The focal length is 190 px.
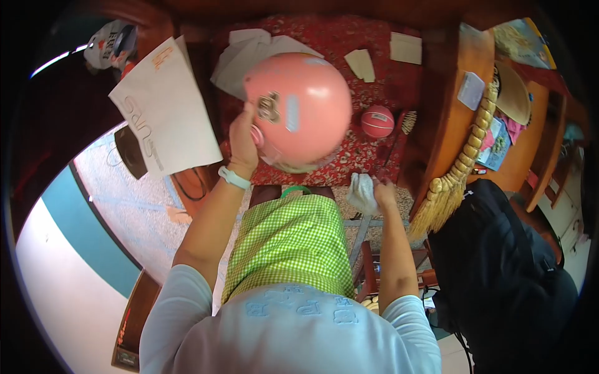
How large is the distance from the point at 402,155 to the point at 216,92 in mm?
598

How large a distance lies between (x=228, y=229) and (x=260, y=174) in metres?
0.331

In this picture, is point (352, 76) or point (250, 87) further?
point (352, 76)

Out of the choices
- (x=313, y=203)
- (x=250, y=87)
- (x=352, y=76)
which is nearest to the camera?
(x=250, y=87)

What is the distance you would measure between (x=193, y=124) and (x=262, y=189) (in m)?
0.438

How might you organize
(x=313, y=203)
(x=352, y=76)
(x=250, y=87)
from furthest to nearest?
(x=313, y=203) → (x=352, y=76) → (x=250, y=87)

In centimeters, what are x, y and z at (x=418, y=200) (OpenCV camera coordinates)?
(30.2, 2.9, 44.0)

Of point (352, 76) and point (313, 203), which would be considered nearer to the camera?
point (352, 76)

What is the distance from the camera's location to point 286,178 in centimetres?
65.0

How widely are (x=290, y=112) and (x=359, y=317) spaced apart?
318 mm

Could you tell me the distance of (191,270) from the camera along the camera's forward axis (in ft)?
0.777

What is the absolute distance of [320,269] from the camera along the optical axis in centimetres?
46.2

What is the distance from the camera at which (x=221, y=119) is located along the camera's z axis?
515 mm

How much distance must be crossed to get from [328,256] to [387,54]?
22.48 inches

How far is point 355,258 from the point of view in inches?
68.92

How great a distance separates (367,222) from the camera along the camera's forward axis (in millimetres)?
1396

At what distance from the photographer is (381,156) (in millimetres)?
568

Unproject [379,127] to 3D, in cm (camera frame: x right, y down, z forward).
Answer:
(18.8, -15.5, 43.2)

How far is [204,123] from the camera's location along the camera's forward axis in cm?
34.1

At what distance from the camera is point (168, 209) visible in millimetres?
1492

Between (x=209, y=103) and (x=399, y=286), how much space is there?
668mm

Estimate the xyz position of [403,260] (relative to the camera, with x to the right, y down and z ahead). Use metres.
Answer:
(0.211, 0.150, 0.350)
